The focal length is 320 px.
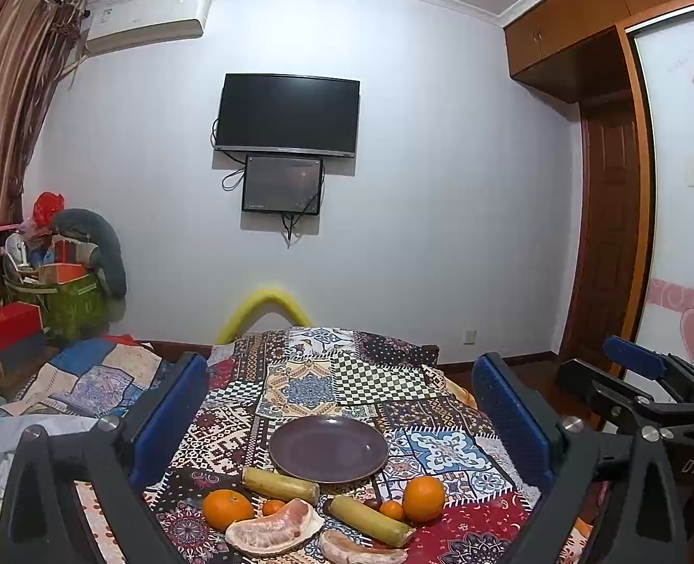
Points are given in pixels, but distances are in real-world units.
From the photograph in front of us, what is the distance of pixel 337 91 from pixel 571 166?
5.879 feet

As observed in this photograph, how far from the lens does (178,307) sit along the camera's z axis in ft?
5.29

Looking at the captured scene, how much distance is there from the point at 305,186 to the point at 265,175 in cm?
20.9

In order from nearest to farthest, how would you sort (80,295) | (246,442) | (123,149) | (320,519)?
(320,519) → (246,442) → (80,295) → (123,149)

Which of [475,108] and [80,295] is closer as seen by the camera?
[80,295]

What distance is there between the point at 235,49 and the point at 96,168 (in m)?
1.06

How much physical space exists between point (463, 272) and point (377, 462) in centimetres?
159.6

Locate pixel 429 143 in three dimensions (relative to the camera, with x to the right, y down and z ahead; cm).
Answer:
(47.1, -78.3, 166.2)

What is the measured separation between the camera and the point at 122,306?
5.080 ft

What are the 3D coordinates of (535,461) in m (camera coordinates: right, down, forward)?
(0.052, 0.050, 0.067)

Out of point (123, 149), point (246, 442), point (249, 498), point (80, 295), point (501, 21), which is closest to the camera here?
point (249, 498)

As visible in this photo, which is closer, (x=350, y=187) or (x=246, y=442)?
(x=246, y=442)

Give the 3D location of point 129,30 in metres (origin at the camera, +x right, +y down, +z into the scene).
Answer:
(-1.271, -1.440, 1.085)

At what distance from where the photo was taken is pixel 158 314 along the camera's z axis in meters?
1.60

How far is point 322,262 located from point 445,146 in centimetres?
97.4

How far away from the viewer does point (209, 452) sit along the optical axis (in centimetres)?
42.4

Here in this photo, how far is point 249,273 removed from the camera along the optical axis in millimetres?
1648

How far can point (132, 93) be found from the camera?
130.7 cm

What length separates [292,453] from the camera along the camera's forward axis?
466 mm

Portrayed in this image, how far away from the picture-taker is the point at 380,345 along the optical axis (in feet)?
3.06

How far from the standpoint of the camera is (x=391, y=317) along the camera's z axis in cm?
184.2

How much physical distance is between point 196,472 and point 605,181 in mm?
2498

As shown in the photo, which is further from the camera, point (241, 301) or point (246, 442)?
point (241, 301)
